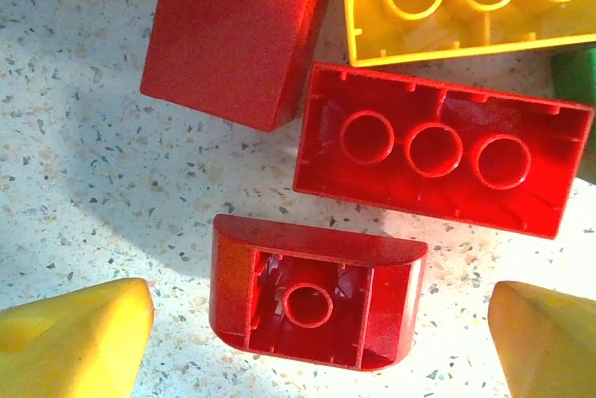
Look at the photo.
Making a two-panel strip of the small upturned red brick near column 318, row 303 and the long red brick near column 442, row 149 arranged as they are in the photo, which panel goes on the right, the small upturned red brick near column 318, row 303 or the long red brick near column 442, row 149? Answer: the long red brick
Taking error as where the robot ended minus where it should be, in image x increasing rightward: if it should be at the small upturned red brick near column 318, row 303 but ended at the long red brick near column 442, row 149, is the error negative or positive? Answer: positive
